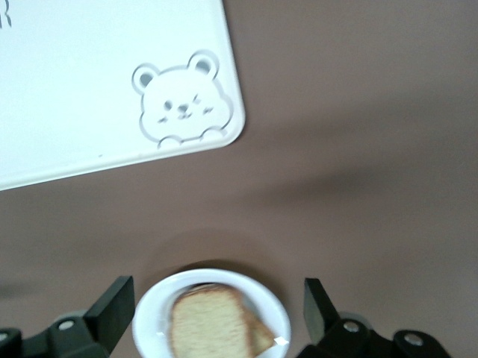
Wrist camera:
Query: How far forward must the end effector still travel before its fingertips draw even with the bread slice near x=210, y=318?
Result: About 0.207 meters.
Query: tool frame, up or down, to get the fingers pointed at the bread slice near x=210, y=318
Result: Down.
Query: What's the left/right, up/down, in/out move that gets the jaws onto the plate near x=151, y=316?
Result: Left by 0.115 meters, down by 0.165 meters, forward by 0.233 meters.
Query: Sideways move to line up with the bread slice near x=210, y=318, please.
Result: Left by 0.028 meters.
